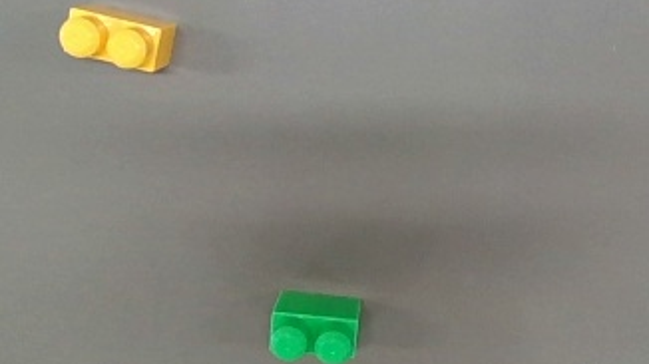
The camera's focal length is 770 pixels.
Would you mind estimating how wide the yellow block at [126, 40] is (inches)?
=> 1.4 in wide.
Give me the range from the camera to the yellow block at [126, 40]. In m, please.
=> Depth: 0.511 m.
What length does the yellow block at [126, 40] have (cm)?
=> I make the yellow block at [126, 40] about 7.2 cm.
